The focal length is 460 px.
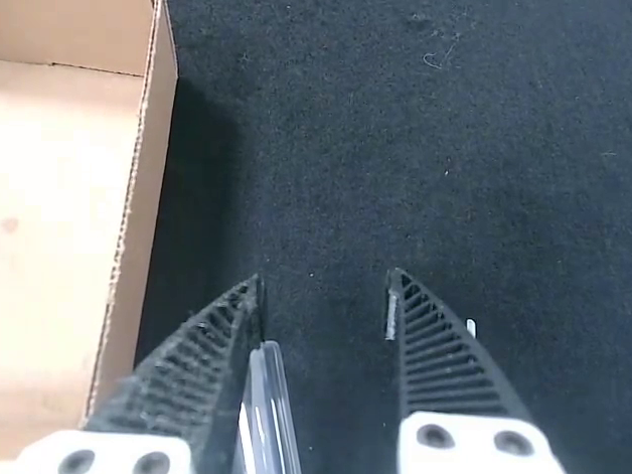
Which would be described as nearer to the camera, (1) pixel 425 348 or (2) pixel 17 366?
(1) pixel 425 348

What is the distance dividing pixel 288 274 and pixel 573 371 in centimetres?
12.3

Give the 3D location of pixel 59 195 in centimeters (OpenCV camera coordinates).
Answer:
(-10.0, -1.6, 17.7)

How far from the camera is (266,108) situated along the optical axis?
0.202m

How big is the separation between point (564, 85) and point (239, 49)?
15.8cm

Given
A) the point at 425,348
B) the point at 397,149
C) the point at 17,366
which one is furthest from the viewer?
the point at 397,149

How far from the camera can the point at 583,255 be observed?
203 millimetres

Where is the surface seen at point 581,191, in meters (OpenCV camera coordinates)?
(0.121, -0.021, 0.212)

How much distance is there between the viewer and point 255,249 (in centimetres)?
18.4

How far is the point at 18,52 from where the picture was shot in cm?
18.4

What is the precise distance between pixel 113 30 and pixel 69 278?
0.309 feet

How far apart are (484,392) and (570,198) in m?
0.150

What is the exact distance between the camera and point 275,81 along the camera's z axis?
0.675 feet

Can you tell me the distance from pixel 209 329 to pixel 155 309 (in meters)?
0.077

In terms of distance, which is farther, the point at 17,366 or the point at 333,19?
the point at 333,19

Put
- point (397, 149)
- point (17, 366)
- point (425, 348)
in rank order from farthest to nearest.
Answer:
1. point (397, 149)
2. point (17, 366)
3. point (425, 348)

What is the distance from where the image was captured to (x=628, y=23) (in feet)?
0.797

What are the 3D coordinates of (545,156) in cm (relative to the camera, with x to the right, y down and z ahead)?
(10.7, -3.7, 21.4)

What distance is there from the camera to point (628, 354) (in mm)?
194

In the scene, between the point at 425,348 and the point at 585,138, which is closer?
the point at 425,348

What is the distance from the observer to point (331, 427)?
171mm

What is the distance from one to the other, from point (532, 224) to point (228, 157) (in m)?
0.136

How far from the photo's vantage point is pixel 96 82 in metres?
0.191
